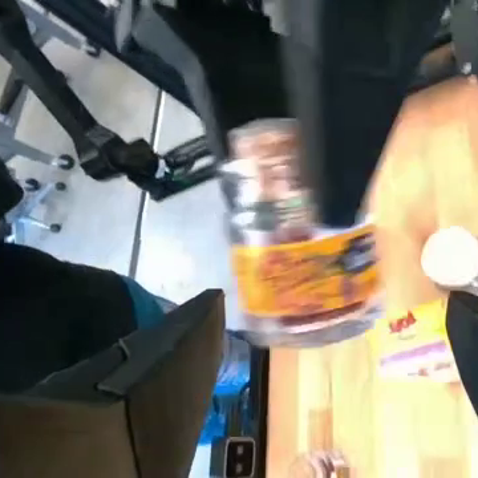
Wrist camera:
Question: If you scanned the image starting at its right edge, which would you reach last, the spice jar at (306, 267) or the white cap at (453, 251)? Answer in JSON.
Answer: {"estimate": "the spice jar"}

Question: When the white cap at (453, 251) is spotted before the spice jar during a straight side-to-side glance across the photo, toward which side, right or left, is the glance moving? Answer in JSON.
Answer: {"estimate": "left"}

Question: With equal real widths, which would appear wider in the image: the white cap at (453, 251) or the spice jar? Answer in JSON.
Answer: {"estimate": "the spice jar"}

Question: If the camera were focused on the white cap at (453, 251), would switching to the spice jar mean focusing farther away? Answer in JSON.
Answer: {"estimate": "no"}

